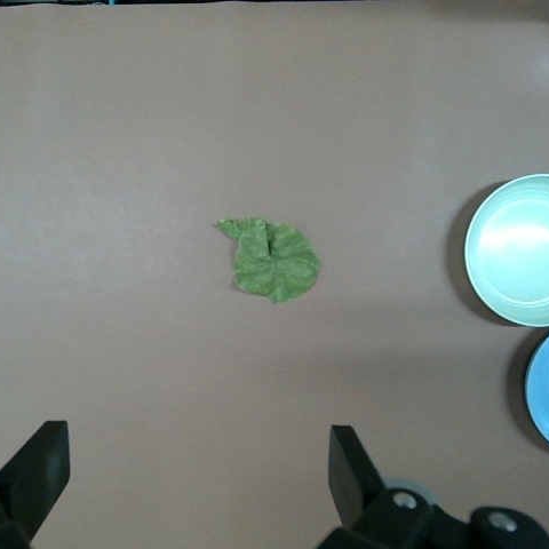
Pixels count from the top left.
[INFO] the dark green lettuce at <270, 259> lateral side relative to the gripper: right
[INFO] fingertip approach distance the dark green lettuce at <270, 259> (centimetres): 43.0
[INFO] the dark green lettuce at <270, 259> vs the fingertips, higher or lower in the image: higher
